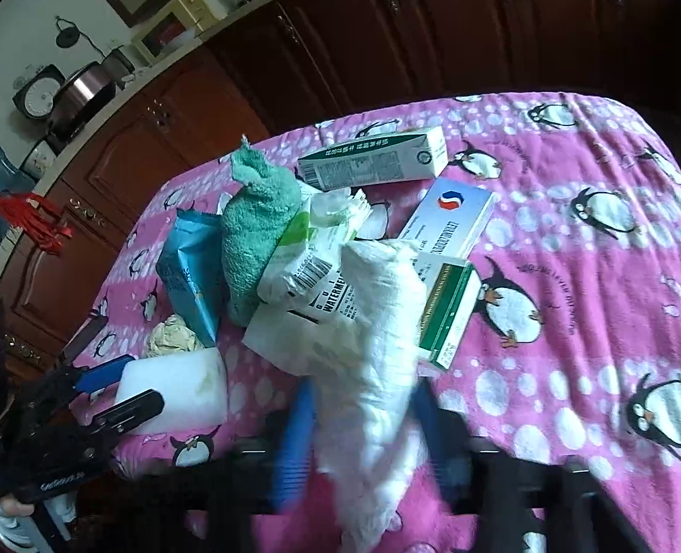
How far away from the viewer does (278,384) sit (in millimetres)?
204

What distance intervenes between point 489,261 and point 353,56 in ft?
3.899

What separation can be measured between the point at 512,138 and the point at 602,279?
0.522 ft

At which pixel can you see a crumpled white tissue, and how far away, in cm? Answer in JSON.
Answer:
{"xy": [380, 343], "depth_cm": 11.1}

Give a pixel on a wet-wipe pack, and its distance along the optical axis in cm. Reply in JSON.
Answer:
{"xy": [314, 246], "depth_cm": 16.6}

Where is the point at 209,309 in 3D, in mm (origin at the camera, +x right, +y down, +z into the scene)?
(-110, 26, 245)

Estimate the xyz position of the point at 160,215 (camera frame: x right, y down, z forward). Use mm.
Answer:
(-318, -114, 486)

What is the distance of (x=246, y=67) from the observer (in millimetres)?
1103

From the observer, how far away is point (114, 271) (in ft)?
1.559

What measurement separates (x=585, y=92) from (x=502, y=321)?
4.357 feet

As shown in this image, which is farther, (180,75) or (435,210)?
(180,75)

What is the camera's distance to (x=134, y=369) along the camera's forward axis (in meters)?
0.201

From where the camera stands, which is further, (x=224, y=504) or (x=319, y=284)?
(x=319, y=284)

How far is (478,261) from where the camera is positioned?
188 mm

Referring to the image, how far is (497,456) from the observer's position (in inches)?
2.60

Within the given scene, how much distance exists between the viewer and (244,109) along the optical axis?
1250mm

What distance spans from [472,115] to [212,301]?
0.310 m

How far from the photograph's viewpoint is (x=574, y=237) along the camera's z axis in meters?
0.165

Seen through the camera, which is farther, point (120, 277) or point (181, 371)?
point (120, 277)
